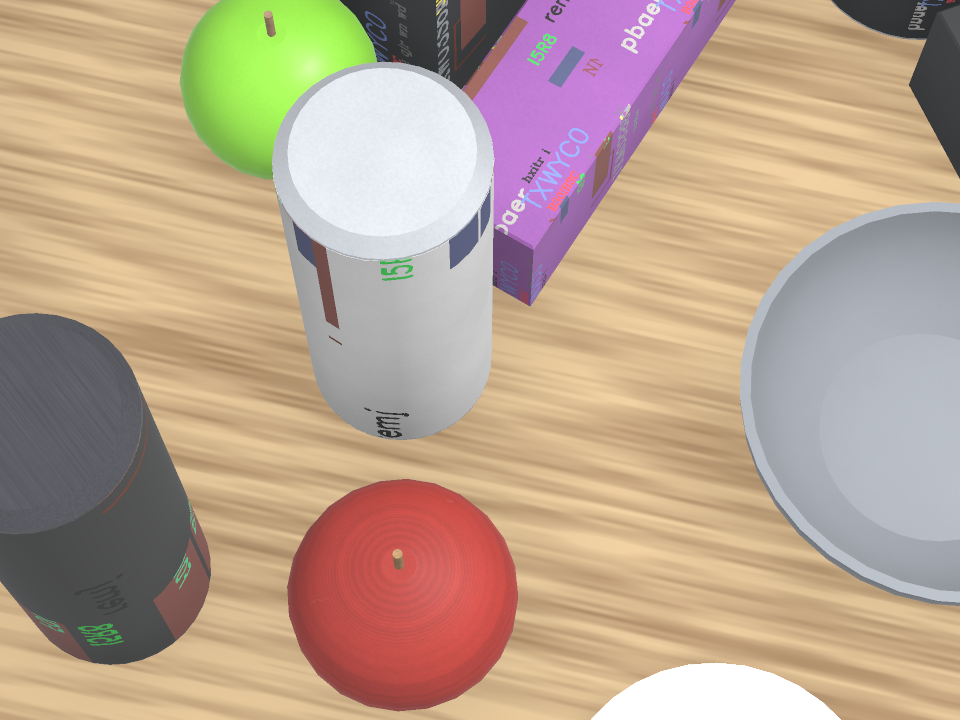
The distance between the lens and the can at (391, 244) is 47 cm.
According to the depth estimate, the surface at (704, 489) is 59 cm from the camera.
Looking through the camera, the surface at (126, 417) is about 45 cm away.
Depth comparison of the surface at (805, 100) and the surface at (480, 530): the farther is the surface at (805, 100).
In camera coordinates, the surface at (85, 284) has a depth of 61 cm.
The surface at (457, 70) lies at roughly 62 cm from the camera.
